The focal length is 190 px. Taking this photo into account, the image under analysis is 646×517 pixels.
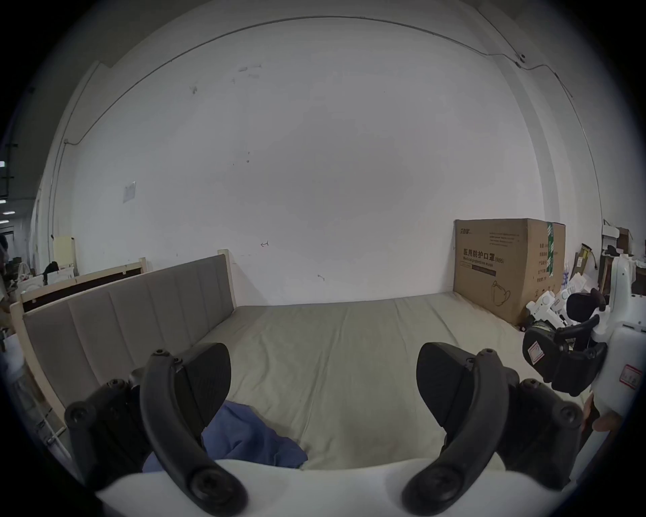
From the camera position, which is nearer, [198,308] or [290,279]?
[198,308]

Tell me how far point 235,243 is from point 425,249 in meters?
1.211

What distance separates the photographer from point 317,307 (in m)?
1.098

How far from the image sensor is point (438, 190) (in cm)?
105.0

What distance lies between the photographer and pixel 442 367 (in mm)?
67

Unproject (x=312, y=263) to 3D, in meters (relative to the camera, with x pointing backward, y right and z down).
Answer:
(-1.141, -0.065, 0.021)

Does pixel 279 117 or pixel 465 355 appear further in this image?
pixel 279 117

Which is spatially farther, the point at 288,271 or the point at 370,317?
the point at 288,271

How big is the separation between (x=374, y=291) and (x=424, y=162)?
89.9 centimetres

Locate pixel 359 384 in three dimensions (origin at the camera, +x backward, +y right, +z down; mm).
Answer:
(-468, 105, 360)

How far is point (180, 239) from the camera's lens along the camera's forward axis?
113.0cm

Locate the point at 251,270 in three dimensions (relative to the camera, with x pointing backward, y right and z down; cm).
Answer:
(-115.5, -45.5, 7.2)

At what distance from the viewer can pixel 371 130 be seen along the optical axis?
3.300 feet

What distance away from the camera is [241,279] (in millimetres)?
1164

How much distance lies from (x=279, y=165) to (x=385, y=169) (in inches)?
25.49

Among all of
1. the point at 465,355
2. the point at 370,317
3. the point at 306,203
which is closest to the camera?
the point at 465,355

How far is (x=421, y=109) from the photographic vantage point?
95.2cm

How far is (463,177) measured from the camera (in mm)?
1019

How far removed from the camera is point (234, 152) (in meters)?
1.046

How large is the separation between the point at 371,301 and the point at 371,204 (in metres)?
0.584

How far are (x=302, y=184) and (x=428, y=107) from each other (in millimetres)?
1093

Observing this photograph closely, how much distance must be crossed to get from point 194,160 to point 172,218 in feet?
1.505

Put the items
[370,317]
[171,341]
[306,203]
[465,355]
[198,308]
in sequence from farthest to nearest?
[306,203], [370,317], [198,308], [171,341], [465,355]
